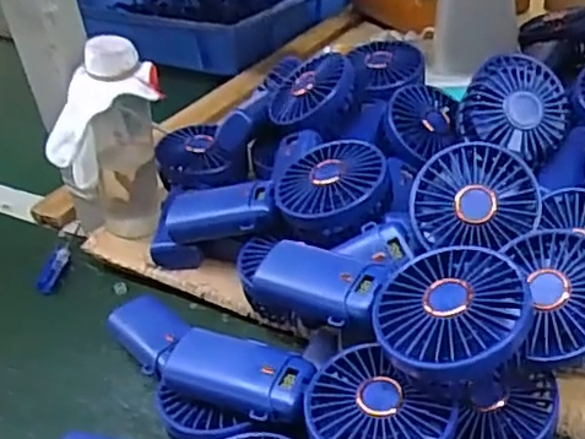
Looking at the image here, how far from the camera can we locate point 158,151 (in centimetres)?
71.4

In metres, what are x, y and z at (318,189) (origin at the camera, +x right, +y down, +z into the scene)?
(0.020, -0.022, 0.542)

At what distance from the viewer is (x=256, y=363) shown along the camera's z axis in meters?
0.437

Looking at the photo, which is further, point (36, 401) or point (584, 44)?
point (584, 44)

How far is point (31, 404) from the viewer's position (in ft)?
1.727

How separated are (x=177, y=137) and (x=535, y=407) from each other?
437 mm

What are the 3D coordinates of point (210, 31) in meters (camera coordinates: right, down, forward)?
(-0.104, -0.244, 0.978)

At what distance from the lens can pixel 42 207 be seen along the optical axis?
2.464ft

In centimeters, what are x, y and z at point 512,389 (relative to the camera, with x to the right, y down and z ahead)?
(13.8, 10.6, 42.3)

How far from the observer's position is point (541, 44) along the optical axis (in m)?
0.743

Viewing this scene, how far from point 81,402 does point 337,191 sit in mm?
245

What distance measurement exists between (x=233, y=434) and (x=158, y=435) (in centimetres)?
9.4

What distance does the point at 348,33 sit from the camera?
3.623 feet

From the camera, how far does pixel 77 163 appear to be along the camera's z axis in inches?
23.82

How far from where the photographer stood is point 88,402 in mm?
526

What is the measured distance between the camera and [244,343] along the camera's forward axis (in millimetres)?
454

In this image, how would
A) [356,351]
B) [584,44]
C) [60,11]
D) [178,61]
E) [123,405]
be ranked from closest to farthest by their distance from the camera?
[356,351]
[123,405]
[60,11]
[584,44]
[178,61]

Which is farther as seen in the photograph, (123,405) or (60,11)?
(60,11)

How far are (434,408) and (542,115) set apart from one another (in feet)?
0.907

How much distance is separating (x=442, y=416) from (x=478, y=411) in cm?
4.4

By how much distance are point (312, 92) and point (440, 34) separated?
0.216 metres

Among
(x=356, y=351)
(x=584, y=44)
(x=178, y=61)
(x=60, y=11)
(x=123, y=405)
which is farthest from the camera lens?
(x=178, y=61)

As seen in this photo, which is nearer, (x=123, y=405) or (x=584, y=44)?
(x=123, y=405)
